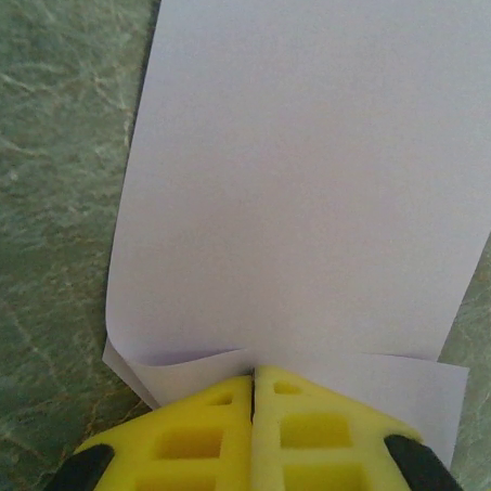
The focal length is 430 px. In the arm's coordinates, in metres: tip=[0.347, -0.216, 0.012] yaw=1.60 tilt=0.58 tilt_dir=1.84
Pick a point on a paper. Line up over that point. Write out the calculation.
Paper: at (336, 121)
Going straight down, the gripper lands at: (258, 387)
Error right in the picture ≈ 0.019 m
Error up in the picture ≈ 0.056 m
Picture right, in the arm's axes = (cos(yaw), sin(yaw)) = (cos(1.60), sin(1.60)) = (-0.029, 1.000)
Picture up, in the arm's axes = (-sin(yaw), cos(yaw)) = (-1.000, -0.029)
Move = error right · picture right + error up · picture up = 0.019 · (-0.029, 1.000) + 0.056 · (-1.000, -0.029) = (-0.057, 0.017) m
Goal = tip + move = (0.347, -0.216) + (-0.057, 0.017) = (0.290, -0.199) m
Distance to move = √((-0.057)² + 0.017²) = 0.059 m
Lined up to begin with (within 0.02 m)? 0.059 ≥ 0.02, so no
